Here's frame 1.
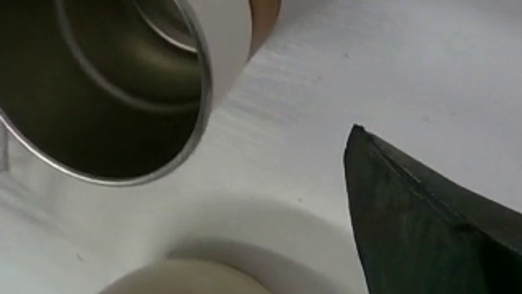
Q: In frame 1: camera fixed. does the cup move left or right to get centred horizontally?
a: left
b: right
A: b
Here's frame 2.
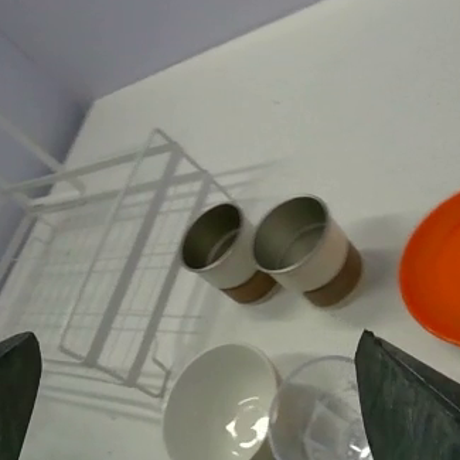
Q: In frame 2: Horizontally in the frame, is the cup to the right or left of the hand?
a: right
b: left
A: a
